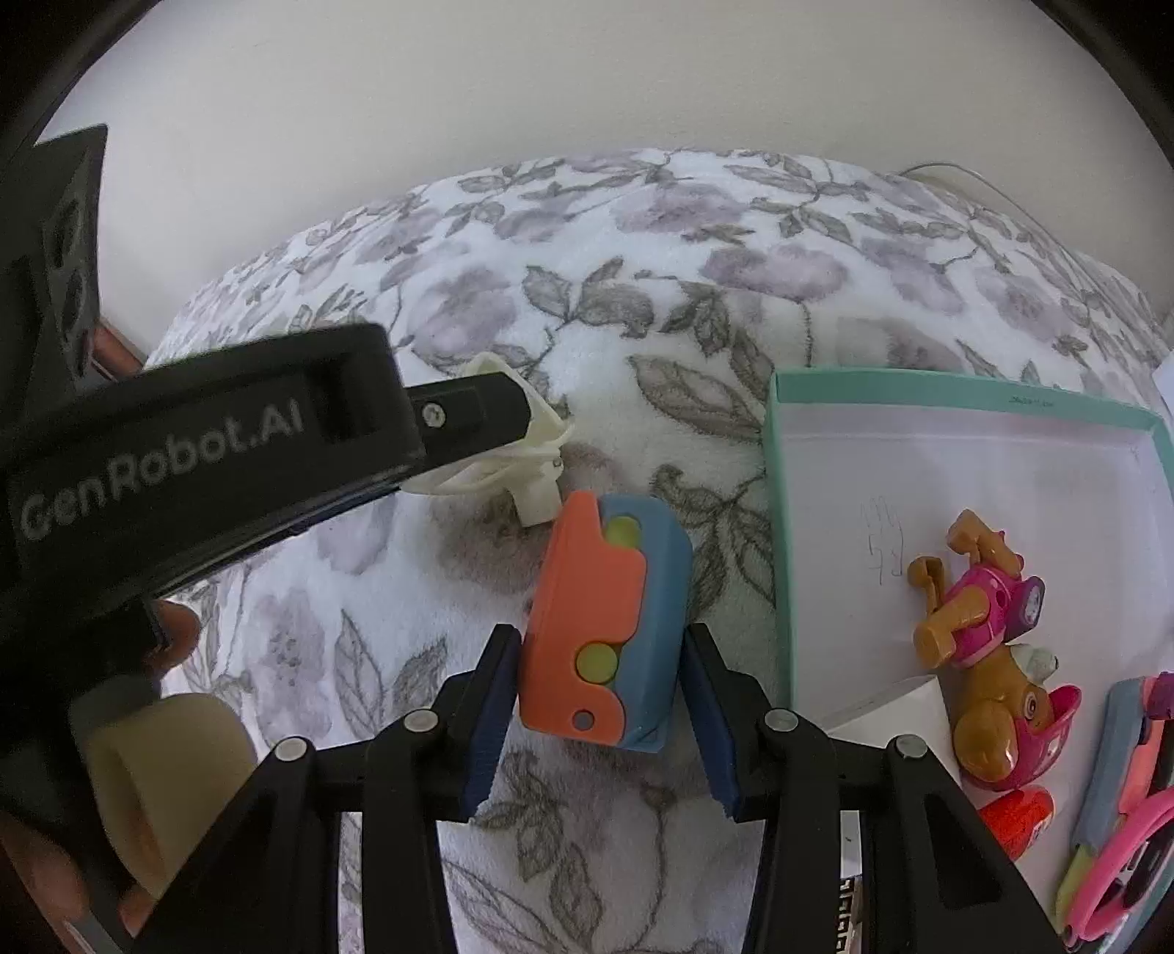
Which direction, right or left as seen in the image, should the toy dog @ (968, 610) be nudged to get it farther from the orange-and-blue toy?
Right.
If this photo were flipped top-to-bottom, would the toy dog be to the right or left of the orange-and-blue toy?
Right.
